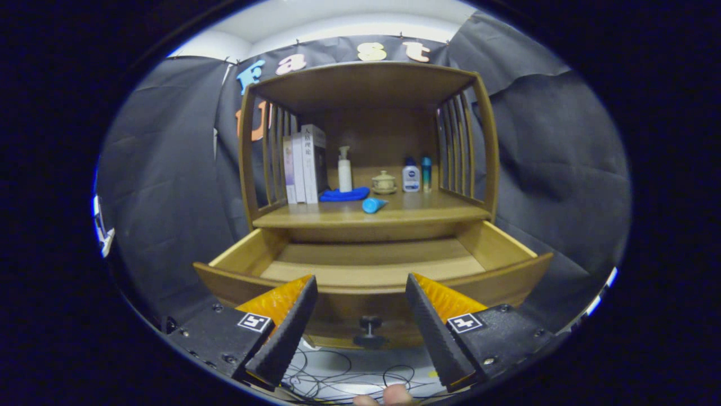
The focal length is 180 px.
> Which is the closer of the two, the small lidded pot at pixel (384,182) or the small blue tube at pixel (373,204)?
The small blue tube
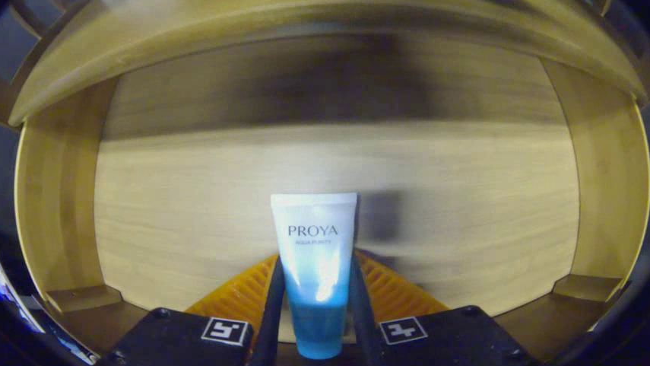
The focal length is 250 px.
> Which is the closer of the two, the spot at pixel (128,246) or the tube at pixel (314,268)?
The tube at pixel (314,268)
